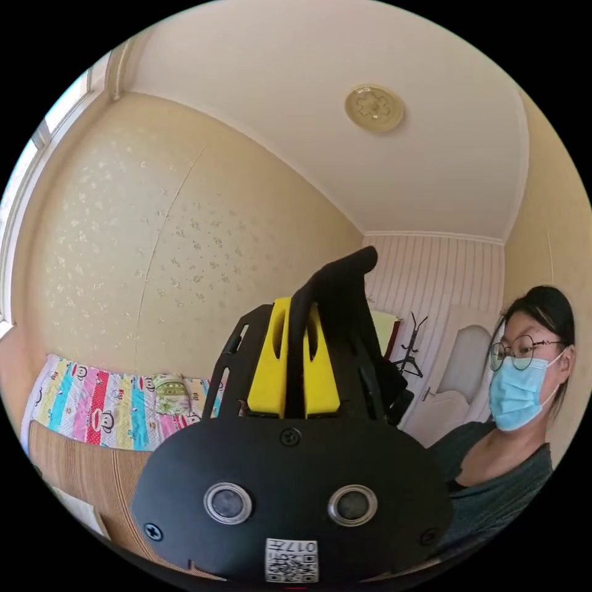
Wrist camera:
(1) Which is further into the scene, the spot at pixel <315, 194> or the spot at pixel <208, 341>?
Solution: the spot at pixel <315, 194>
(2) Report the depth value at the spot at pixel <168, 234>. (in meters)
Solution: 1.21 m
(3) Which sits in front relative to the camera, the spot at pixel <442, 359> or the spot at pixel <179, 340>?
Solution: the spot at pixel <179, 340>
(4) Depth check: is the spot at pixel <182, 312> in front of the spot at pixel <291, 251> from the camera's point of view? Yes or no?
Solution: yes
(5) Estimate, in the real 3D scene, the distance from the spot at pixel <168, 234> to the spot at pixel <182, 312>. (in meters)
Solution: 0.72 m
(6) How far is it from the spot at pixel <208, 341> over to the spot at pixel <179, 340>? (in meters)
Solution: 0.30 m
